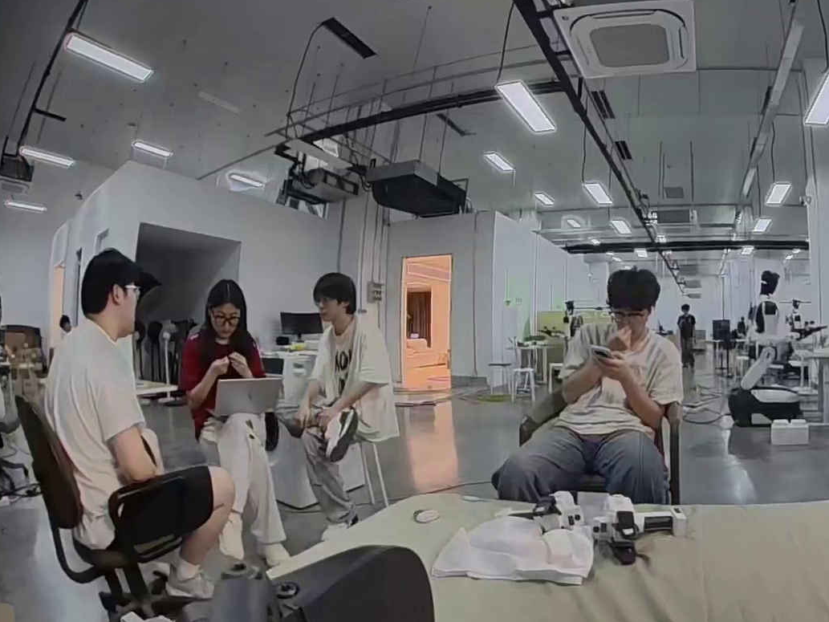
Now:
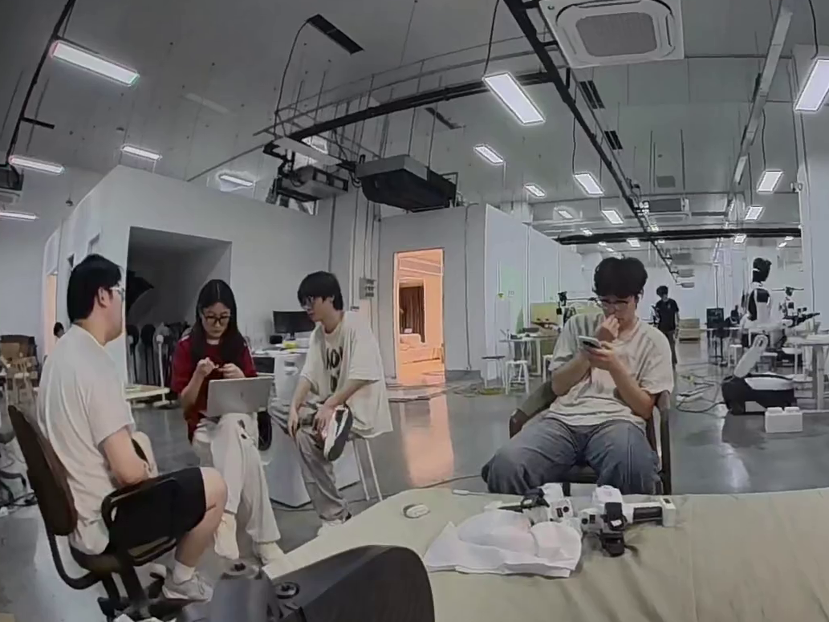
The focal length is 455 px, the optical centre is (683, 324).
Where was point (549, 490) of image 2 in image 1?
[560, 498]
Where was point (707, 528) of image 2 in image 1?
[717, 538]
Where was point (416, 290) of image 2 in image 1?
[424, 296]
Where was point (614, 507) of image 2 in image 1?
[625, 516]
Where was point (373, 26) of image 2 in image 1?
[387, 31]
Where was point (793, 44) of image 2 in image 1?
[803, 58]
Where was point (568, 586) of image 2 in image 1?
[580, 593]
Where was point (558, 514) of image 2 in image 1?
[570, 521]
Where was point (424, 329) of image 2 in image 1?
[431, 334]
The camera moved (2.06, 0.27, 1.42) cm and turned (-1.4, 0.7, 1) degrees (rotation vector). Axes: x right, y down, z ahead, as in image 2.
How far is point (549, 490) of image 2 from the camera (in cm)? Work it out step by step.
Match in image 1: (560, 498)
Lens distortion: too large to triangulate
Depth ≈ 105.3 cm
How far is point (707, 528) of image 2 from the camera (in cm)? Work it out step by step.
Match in image 1: (717, 538)
Lens distortion: too large to triangulate
Depth ≈ 101.5 cm
